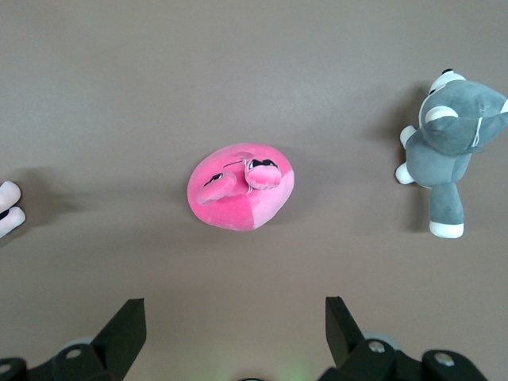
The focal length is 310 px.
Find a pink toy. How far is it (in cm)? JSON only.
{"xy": [240, 186], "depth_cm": 45.3}
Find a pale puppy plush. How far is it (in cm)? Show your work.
Location: (11, 214)
Opposite edges: (12, 182), (12, 229)
Apparent size = 229 - 182 = 47 px
Physical size ≈ 9.2 cm
Distance from the camera = focal length · physical size / apparent size = 310 · 9.2 / 47 = 60.7 cm
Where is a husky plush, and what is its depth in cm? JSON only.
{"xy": [463, 115], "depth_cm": 44.1}
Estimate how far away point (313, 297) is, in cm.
65.4
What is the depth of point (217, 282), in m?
0.650
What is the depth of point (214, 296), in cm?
65.6
